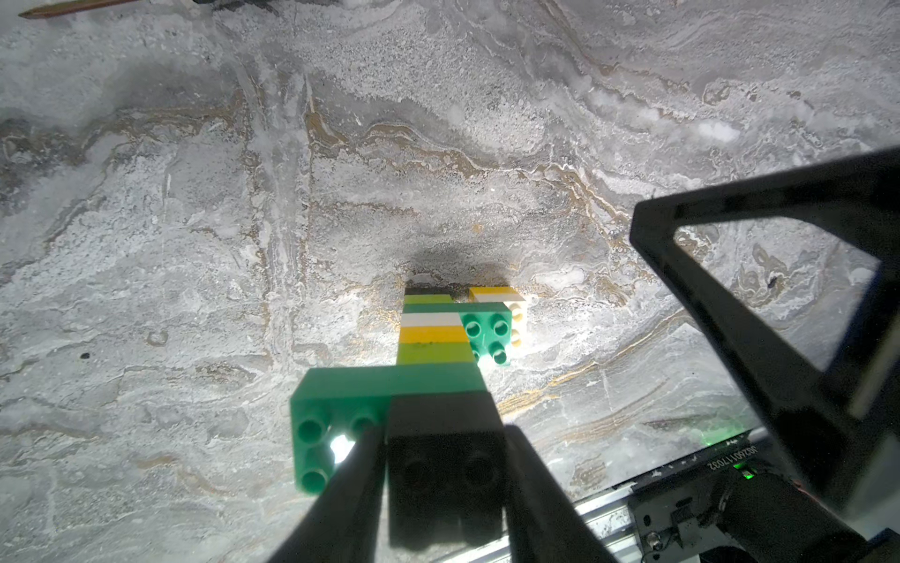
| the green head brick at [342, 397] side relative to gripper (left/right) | left |
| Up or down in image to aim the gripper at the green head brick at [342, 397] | up |
